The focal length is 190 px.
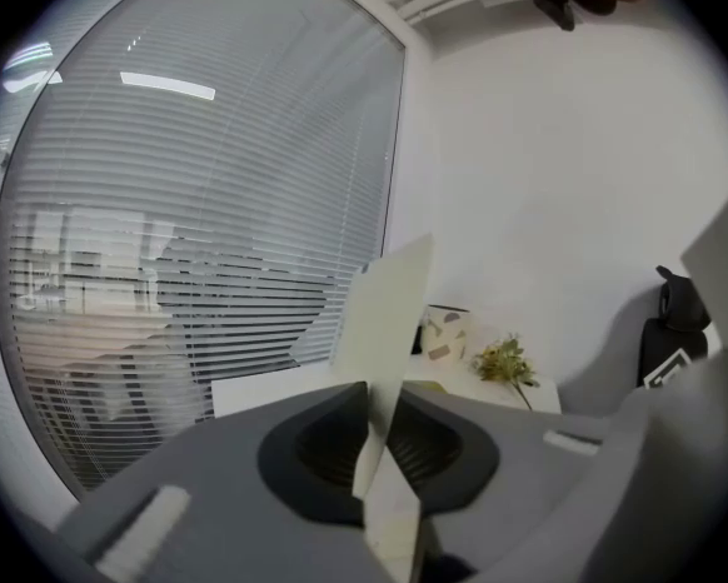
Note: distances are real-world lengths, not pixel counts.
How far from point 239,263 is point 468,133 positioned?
3.522 ft

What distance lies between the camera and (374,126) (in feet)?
1.88

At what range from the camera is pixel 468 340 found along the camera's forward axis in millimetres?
682

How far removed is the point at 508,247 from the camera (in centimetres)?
59.0

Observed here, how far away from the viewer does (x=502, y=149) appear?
1.874 ft

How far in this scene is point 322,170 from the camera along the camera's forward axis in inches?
18.82

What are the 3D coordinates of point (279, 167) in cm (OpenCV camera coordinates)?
(-21.1, -31.2, 39.8)

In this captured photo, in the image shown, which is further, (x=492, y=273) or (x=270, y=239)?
(x=492, y=273)

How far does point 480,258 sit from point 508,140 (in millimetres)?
540

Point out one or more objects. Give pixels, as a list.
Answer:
- lid [387,338]

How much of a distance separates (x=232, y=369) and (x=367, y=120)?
0.89m

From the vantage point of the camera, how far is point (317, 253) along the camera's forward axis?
51.2cm

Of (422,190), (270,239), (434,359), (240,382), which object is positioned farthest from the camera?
(422,190)

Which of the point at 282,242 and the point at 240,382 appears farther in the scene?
the point at 282,242

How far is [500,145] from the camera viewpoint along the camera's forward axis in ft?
1.88

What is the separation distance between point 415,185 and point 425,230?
0.20m

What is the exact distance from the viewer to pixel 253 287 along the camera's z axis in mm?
406

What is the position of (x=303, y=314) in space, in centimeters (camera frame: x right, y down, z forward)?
(-16.8, 6.4, 50.6)
